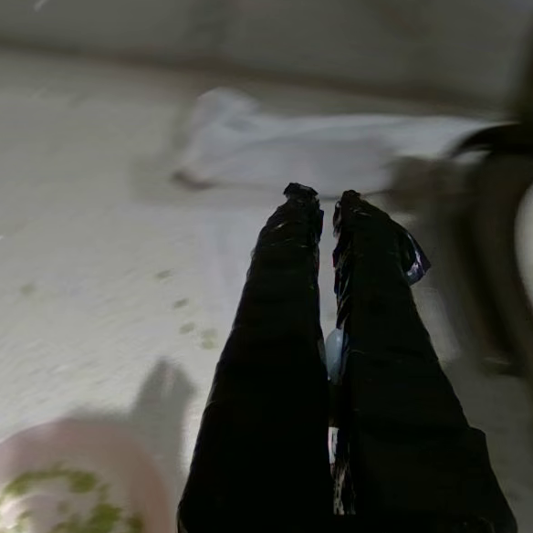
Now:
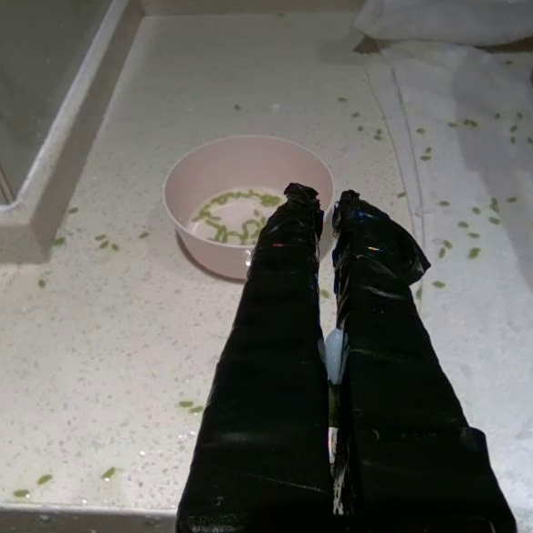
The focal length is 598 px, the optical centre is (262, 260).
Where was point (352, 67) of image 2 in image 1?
[175, 210]
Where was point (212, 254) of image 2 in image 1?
out of view
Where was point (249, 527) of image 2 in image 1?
on the gripper
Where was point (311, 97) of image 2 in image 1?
[125, 268]
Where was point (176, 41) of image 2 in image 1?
out of view
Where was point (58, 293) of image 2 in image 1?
out of view
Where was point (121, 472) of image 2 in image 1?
out of view
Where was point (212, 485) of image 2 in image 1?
on the gripper
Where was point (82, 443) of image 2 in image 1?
out of view
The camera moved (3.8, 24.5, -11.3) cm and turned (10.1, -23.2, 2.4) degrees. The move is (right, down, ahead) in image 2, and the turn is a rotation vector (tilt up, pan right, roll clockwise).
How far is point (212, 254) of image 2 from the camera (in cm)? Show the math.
Same point in image 1: out of view, so can't triangulate
Depth ≈ 39.5 cm
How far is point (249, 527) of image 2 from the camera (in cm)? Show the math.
Same point in image 1: it moves with the camera, so can't triangulate
Depth ≈ 6.8 cm
